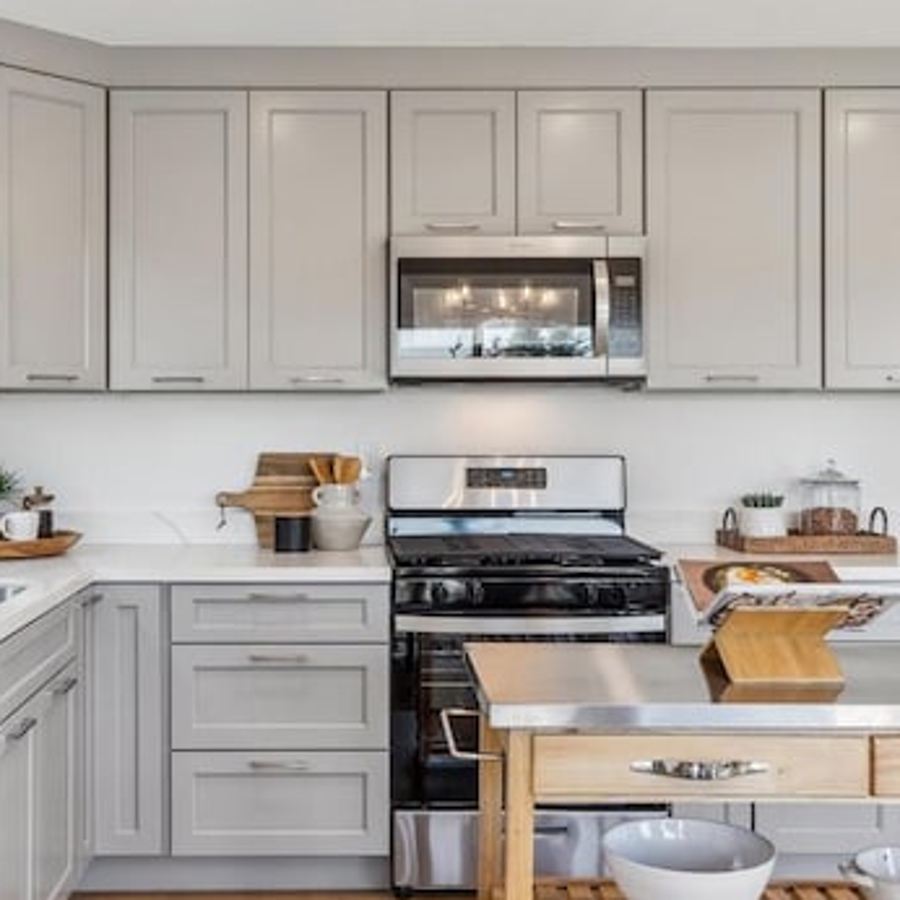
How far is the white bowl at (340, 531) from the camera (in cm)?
363.3
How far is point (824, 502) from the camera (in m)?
3.818
